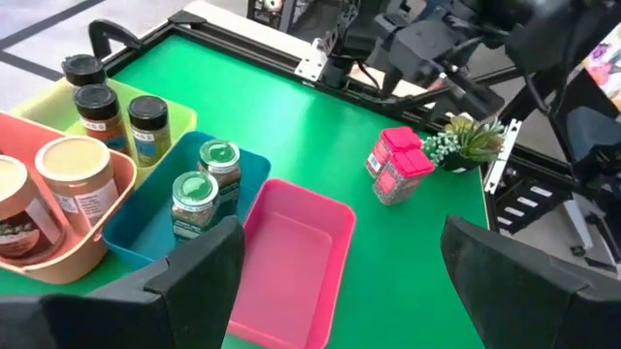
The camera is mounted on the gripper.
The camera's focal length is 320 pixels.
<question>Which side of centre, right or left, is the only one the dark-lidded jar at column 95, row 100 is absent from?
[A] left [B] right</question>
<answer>B</answer>
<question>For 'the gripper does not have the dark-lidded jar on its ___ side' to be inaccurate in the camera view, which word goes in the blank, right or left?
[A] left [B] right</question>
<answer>A</answer>
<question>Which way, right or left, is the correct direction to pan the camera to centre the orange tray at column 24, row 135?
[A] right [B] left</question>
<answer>B</answer>
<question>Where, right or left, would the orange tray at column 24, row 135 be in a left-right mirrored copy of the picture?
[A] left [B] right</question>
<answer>B</answer>
